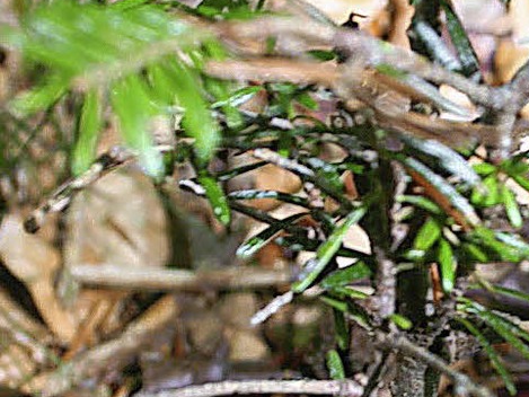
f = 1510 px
Estimate depth: the dry fallen leaf located at [113, 240]. Answer in mm.
503
